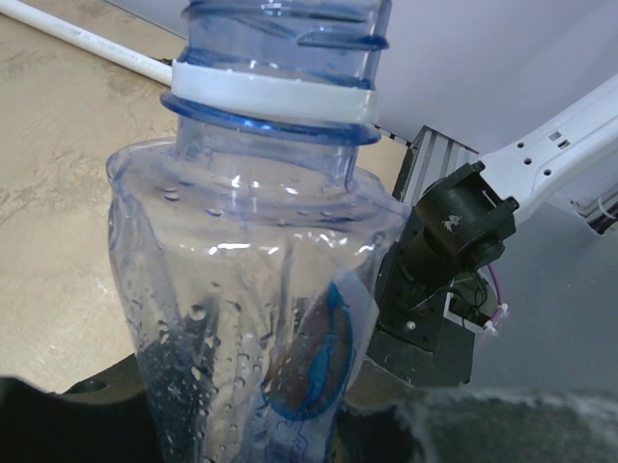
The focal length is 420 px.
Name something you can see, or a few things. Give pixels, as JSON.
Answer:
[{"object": "bottle", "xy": [250, 241]}]

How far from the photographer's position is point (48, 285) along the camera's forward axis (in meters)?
0.370

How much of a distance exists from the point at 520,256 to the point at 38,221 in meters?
0.601

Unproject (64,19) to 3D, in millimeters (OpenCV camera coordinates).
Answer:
(-373, -323, 604)

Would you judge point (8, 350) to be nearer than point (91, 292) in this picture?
Yes

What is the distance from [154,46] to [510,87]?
1.760ft

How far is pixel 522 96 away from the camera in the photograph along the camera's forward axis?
621 millimetres

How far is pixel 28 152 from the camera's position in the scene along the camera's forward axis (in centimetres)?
44.7

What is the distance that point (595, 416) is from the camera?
1.38 inches

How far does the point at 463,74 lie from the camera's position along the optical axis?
2.053 feet

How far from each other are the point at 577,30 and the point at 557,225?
27.3 centimetres

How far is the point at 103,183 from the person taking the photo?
455mm

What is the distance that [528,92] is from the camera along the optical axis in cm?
61.4

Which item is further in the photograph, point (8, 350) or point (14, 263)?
point (14, 263)

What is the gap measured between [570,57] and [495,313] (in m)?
0.352

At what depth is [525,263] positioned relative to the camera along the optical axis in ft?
1.931

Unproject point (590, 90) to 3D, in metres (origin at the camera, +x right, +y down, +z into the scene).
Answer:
(0.378, -0.191, 0.587)

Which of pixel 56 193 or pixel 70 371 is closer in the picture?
pixel 70 371
